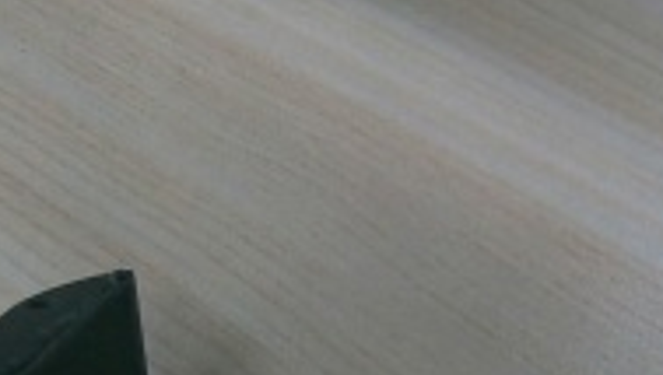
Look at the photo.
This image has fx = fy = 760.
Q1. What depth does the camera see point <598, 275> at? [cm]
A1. 10.6

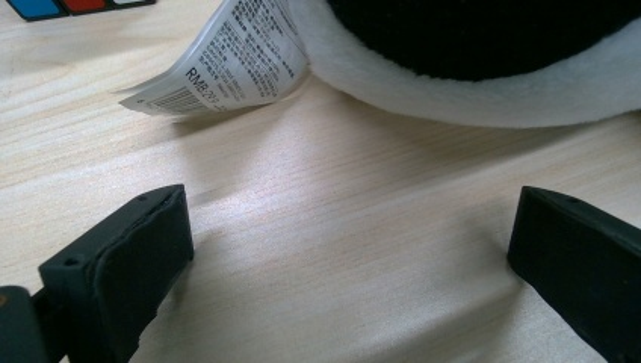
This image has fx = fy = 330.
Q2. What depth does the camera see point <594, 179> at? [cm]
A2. 11.7

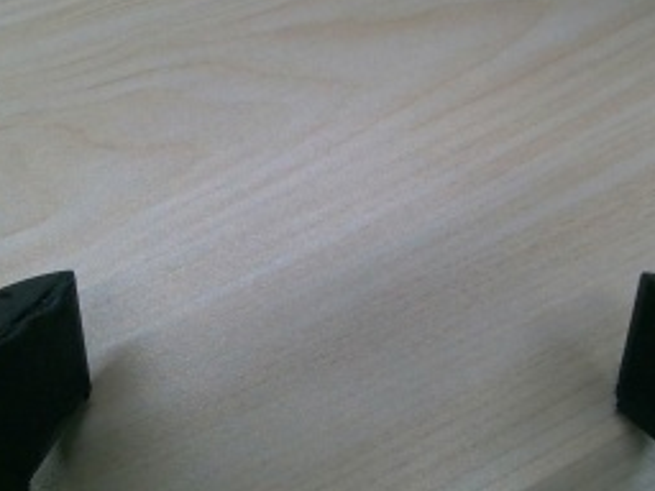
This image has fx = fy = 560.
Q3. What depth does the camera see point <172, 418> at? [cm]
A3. 9.2

